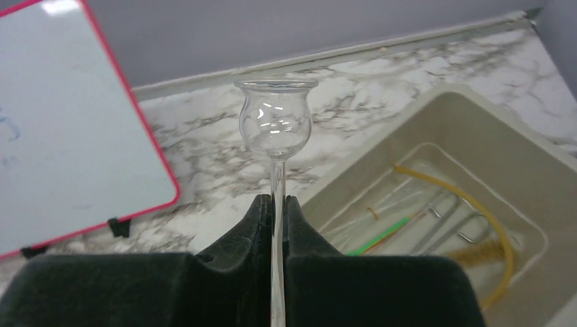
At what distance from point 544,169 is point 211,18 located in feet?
1.620

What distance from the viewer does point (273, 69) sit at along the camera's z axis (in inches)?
22.03

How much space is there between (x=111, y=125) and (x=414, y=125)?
1.268 ft

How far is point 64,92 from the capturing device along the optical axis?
1.248 ft

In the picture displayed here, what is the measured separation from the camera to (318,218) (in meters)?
0.349

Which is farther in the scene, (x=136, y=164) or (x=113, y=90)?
(x=136, y=164)

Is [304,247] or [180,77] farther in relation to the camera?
[180,77]

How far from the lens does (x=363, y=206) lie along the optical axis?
40.0 centimetres

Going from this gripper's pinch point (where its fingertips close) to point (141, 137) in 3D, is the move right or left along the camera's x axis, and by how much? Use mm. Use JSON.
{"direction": "left", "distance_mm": 200}

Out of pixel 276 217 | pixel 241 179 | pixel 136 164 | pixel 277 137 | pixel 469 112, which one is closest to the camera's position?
pixel 276 217

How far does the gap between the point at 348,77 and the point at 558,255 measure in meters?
0.375

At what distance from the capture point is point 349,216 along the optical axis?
398 millimetres

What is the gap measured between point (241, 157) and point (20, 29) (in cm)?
31.9

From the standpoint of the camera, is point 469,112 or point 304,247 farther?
point 469,112

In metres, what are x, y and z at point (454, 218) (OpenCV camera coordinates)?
(0.219, 0.071, 0.389)

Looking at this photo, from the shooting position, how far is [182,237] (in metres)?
0.454

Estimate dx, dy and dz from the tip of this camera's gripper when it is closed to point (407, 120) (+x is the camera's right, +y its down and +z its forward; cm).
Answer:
(12.8, -6.5, 15.9)

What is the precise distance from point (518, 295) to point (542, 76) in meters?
0.348

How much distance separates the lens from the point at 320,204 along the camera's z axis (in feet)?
1.047

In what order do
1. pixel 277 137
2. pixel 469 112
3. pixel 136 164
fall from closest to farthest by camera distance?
pixel 277 137, pixel 469 112, pixel 136 164

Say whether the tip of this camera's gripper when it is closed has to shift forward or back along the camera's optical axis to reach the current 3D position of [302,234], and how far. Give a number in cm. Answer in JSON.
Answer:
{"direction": "back", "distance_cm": 5.6}

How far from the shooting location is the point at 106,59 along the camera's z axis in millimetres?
366

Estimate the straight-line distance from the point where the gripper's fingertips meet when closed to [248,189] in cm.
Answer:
32.5

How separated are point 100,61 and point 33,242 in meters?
0.316

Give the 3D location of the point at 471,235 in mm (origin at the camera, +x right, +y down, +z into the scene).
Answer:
(234, 90, 377)

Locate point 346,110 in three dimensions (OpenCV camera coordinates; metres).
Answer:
(0.094, -0.091, 0.493)

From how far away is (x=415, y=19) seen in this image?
51.4cm
